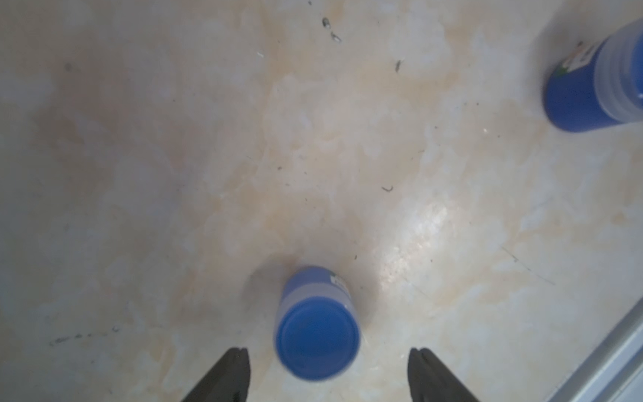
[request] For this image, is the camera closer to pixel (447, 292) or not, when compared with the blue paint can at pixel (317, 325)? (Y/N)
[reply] N
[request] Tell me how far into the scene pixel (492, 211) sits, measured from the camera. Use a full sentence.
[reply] Pixel (492, 211) is at a depth of 0.115 metres.
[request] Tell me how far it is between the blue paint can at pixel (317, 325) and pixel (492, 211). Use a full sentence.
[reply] The distance separating the blue paint can at pixel (317, 325) and pixel (492, 211) is roughly 0.093 metres.
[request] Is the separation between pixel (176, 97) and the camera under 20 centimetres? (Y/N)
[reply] Y
